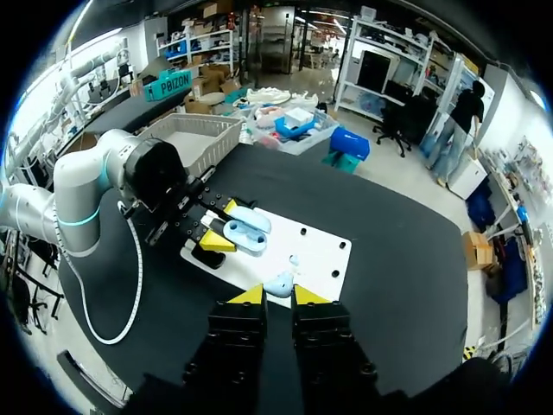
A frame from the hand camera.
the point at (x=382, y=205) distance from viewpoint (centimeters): 41.9
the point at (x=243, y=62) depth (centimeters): 240.9
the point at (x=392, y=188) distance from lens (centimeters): 160.9
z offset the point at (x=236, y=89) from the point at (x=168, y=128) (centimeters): 185.6
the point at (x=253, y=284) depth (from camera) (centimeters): 28.7
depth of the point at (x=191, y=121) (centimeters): 52.8
